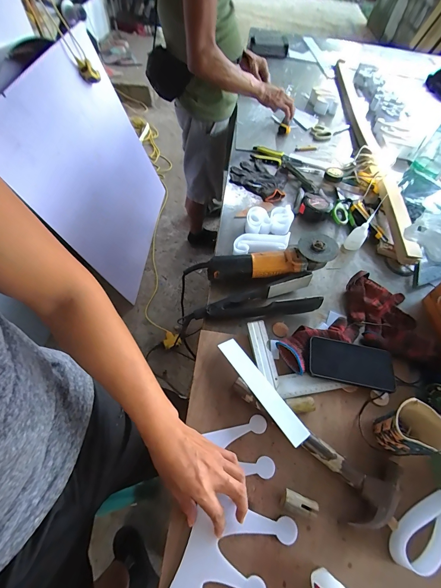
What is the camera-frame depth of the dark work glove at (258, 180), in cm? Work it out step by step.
Edges: (231, 167), (284, 196)
Real size across the view ≈ 18.4 cm
Apparent size = sqrt((284 - 231)^2 + (196 - 167)^2) = 60 px
Focal length ≈ 280 px
Distance from the camera = focal length * real size / apparent size = 280 * 18.4 / 60 = 85.9 cm
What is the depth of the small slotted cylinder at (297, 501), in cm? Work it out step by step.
Edges: (281, 497), (318, 513)
Real size across the view ≈ 5.9 cm
Apparent size = sqrt((318 - 281)^2 + (513 - 497)^2) = 40 px
Distance from the camera = focal length * real size / apparent size = 280 * 5.9 / 40 = 41.3 cm
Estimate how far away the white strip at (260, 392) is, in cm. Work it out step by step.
Edges: (223, 342), (303, 441)
Real size across the view ≈ 22.4 cm
Apparent size = sqrt((303 - 223)^2 + (441 - 342)^2) = 127 px
Distance from the camera = focal length * real size / apparent size = 280 * 22.4 / 127 = 49.4 cm
